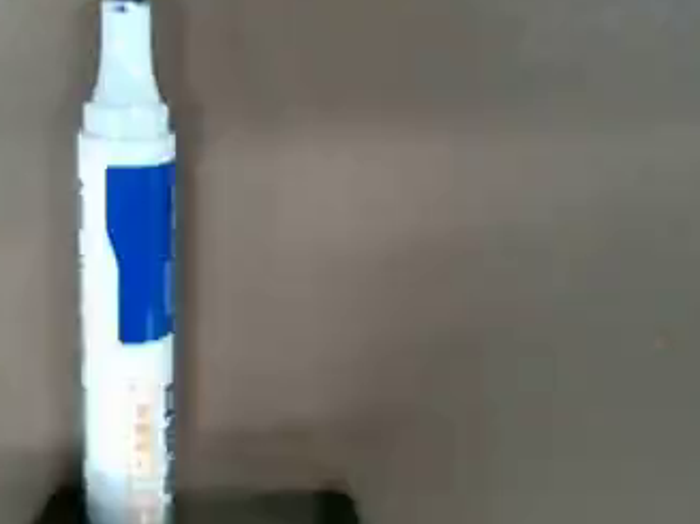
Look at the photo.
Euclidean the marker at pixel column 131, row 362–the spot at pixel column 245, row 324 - 0.02 metres.
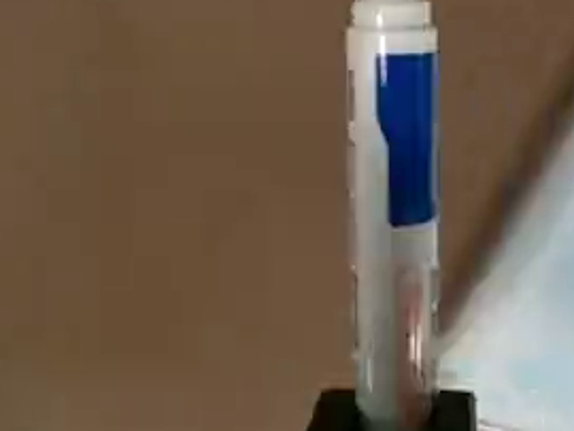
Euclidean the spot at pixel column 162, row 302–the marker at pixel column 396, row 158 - 0.32 metres.
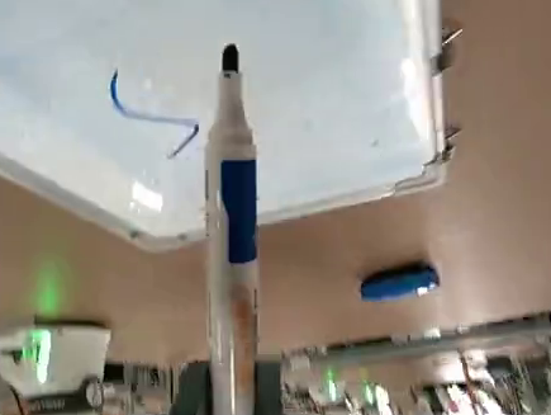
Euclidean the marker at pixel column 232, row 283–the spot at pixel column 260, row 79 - 0.18 metres.
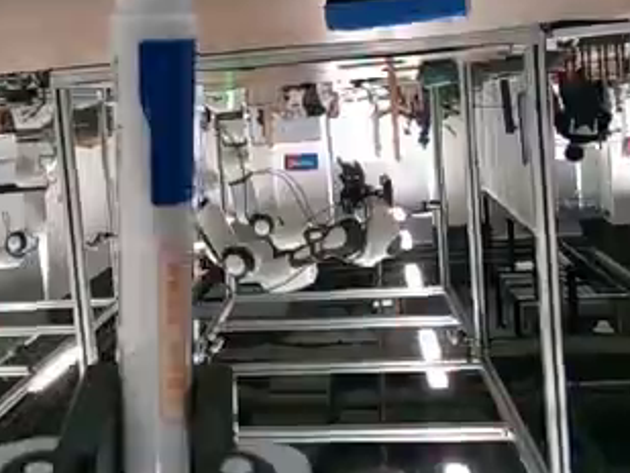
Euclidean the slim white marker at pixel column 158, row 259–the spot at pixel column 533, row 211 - 1.90 metres.
